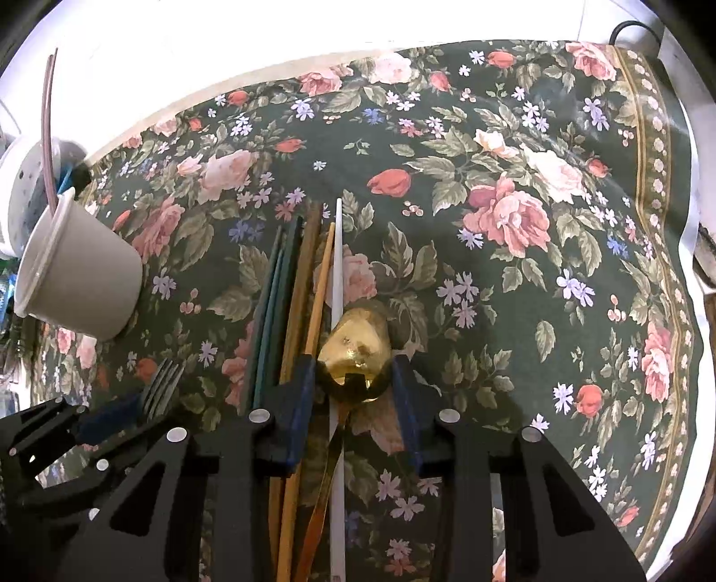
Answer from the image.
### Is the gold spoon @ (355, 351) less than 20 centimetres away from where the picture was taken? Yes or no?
yes

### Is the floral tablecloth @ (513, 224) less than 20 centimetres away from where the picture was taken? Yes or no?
yes

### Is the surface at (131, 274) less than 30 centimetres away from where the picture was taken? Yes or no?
yes

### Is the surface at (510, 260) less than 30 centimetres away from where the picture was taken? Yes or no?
yes

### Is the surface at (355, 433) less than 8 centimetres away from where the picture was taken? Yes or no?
no

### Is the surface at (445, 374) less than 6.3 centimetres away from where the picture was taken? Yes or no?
no

